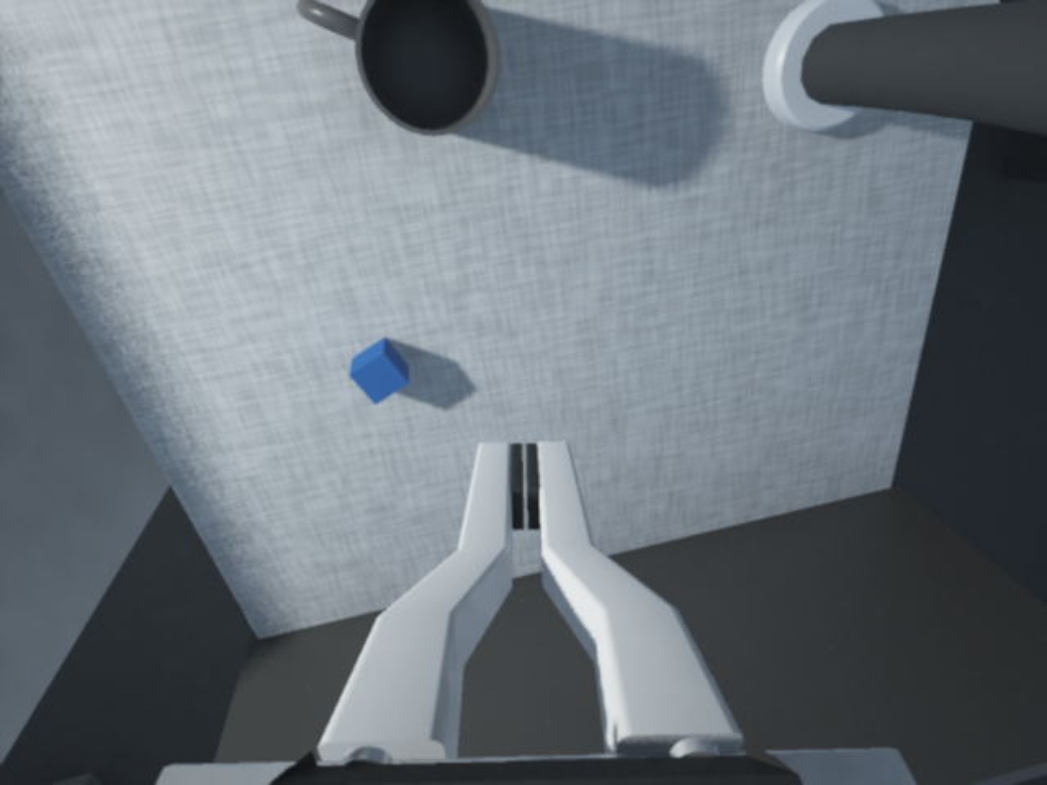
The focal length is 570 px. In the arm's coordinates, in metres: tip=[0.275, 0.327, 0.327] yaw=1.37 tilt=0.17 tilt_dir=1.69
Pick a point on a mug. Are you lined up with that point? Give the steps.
Mug: at (421, 58)
Where the gripper would land: (443, 195)
Error right in the image ≈ -0.007 m
Error up in the image ≈ 0.090 m
Image right, in the arm's axes = (cos(yaw), sin(yaw)) = (cos(1.37), sin(1.37)) = (0.199, 0.980)
Image up, in the arm's axes = (-sin(yaw), cos(yaw)) = (-0.980, 0.199)
Move = error right * image right + error up * image up = -0.007 * (0.199, 0.980) + 0.090 * (-0.980, 0.199) = (-0.090, 0.011) m
Target = tip + move = (0.275, 0.327) + (-0.090, 0.011) = (0.185, 0.338) m
Distance to move = sqrt((-0.090)^2 + 0.011^2) = 0.091 m
Lined up (within 0.02 m)? 0.091 >= 0.02, so no
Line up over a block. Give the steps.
Block: at (380, 370)
Where the gripper would land: (443, 195)
Error right in the image ≈ -0.063 m
Error up in the image ≈ -0.125 m
Image right, in the arm's axes = (cos(yaw), sin(yaw)) = (cos(1.37), sin(1.37)) = (0.199, 0.980)
Image up, in the arm's axes = (-sin(yaw), cos(yaw)) = (-0.980, 0.199)
Move = error right * image right + error up * image up = -0.063 * (0.199, 0.980) + (-0.125) * (-0.980, 0.199) = (0.110, -0.087) m
Target = tip + move = (0.275, 0.327) + (0.110, -0.087) = (0.385, 0.240) m
Distance to move = sqrt(0.110^2 + (-0.087)^2) = 0.140 m
Lined up before moving (within 0.02 m)? 0.140 >= 0.02, so no
